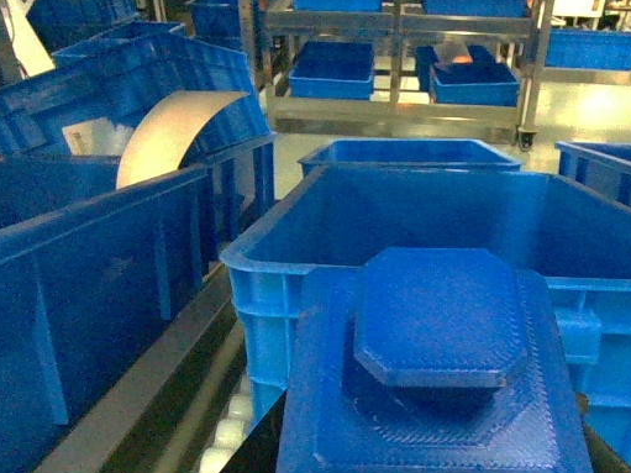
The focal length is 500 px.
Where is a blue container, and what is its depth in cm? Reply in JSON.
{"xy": [424, 467], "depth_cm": 6.1}
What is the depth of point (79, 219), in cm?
37.2
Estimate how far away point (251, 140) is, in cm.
88.8
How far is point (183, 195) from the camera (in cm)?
57.8
